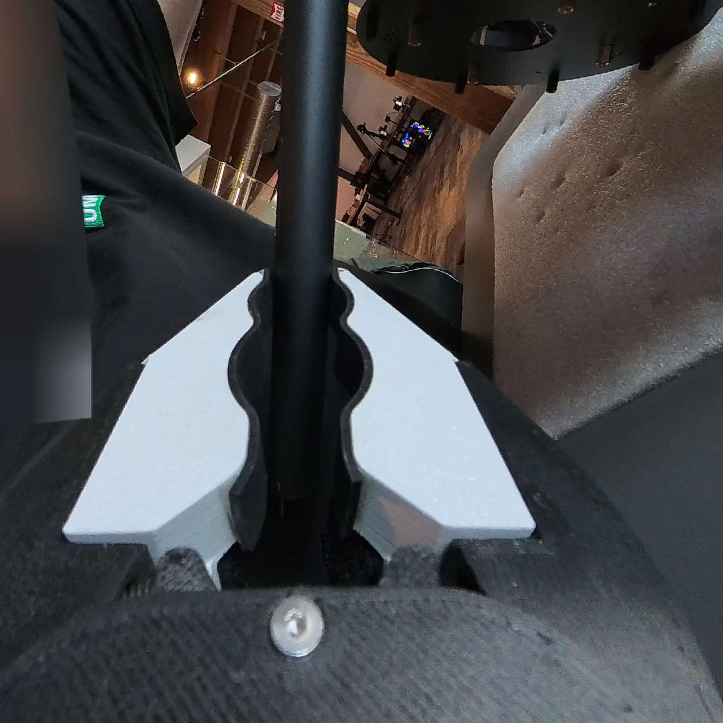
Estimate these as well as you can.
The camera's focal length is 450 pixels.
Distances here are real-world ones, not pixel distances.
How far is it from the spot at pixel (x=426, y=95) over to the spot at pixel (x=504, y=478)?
Approximately 352.2 cm.

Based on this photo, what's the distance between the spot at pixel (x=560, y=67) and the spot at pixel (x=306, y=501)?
Approximately 28.1 cm.

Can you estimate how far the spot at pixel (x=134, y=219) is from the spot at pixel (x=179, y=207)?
Approximately 3.1 cm.

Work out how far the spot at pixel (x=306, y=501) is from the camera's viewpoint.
Approximately 15.1 cm.

